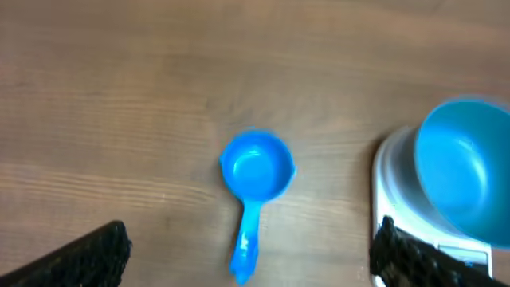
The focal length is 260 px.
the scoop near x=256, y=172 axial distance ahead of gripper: 23 cm.
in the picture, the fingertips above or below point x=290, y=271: Above.
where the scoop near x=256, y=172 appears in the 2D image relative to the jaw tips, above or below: Above.
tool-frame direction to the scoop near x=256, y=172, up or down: Down.
